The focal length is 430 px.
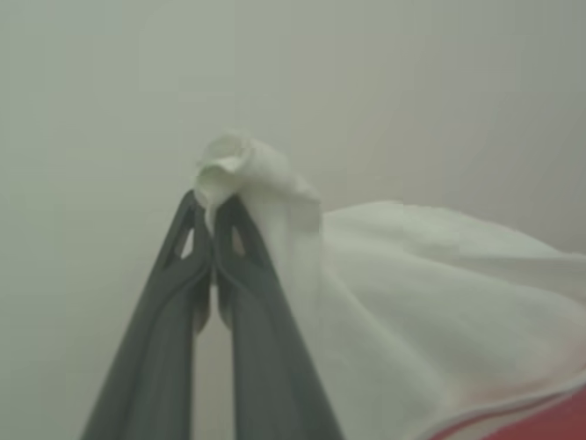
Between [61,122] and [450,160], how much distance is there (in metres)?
0.313

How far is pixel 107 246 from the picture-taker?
320 millimetres

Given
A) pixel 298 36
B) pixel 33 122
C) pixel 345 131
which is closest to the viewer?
pixel 33 122

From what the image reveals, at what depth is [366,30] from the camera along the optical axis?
12.49 inches

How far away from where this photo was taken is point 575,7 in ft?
1.166

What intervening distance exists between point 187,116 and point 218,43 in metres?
0.056

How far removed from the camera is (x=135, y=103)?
0.925 feet

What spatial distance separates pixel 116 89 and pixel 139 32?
0.041 meters

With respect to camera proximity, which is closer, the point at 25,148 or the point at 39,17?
the point at 39,17

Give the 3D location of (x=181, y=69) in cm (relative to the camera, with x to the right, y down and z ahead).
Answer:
(-7.7, -10.5, 28.3)

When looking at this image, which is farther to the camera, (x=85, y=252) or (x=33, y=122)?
(x=85, y=252)

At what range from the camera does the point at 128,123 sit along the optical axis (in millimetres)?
288

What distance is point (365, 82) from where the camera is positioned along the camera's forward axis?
33.3cm

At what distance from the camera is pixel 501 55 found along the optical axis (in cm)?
35.5

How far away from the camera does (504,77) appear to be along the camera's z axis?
36.3 centimetres

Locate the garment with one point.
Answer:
[551, 394]

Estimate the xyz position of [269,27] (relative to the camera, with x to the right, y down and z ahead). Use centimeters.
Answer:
(-1.6, -13.6, 29.2)
